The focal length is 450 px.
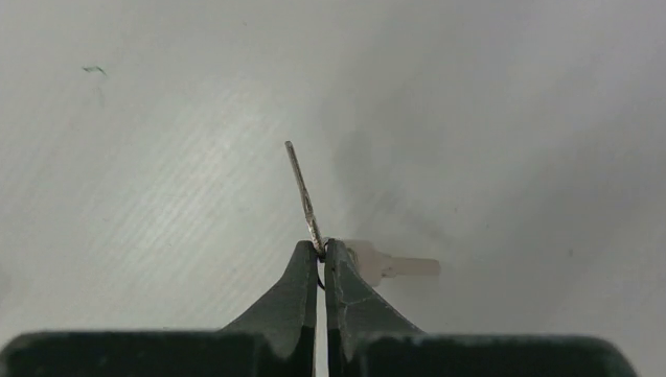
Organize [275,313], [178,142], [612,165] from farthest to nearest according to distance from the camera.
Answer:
[178,142] → [612,165] → [275,313]

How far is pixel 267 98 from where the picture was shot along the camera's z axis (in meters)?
0.182

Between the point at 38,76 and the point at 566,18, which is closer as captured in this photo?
the point at 566,18

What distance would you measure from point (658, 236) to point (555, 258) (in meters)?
0.037

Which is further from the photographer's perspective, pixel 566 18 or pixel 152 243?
pixel 152 243

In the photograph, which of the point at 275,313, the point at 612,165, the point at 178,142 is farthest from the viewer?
the point at 178,142

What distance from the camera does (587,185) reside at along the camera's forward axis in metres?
0.169

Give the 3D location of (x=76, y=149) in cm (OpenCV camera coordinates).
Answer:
(-11.1, -1.7, 19.3)

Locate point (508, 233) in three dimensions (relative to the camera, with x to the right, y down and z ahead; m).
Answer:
(0.067, 0.017, 0.172)

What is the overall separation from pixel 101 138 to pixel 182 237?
0.055m

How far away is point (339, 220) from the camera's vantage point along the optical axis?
18.0 cm

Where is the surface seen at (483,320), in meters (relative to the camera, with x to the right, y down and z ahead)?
(0.059, 0.051, 0.175)

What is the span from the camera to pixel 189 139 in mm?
187

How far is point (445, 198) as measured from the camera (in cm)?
17.5

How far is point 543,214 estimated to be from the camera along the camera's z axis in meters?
0.171

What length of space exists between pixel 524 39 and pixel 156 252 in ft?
0.556

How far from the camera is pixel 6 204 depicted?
198 millimetres

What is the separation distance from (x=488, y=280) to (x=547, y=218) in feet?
0.105

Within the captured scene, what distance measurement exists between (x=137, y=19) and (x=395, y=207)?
132 mm

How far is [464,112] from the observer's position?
0.568 ft

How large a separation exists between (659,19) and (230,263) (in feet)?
0.611

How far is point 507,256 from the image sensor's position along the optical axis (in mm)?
172

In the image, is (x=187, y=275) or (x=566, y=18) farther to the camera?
(x=187, y=275)
